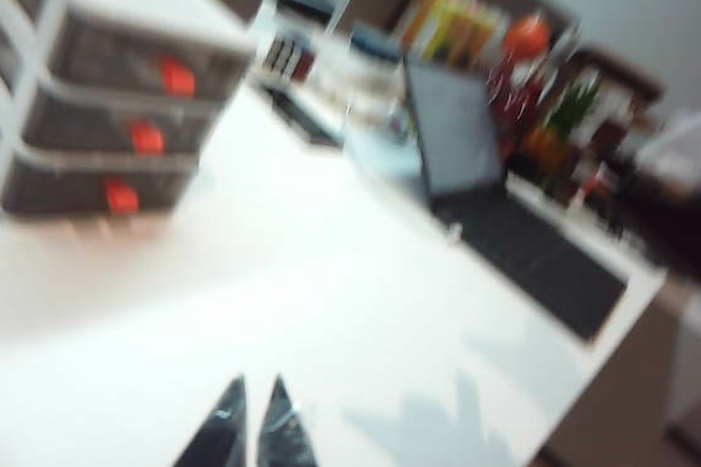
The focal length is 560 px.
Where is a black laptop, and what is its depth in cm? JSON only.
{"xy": [572, 286], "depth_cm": 74.9}
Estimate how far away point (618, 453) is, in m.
1.29
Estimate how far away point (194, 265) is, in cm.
41.2
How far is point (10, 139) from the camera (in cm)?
33.8
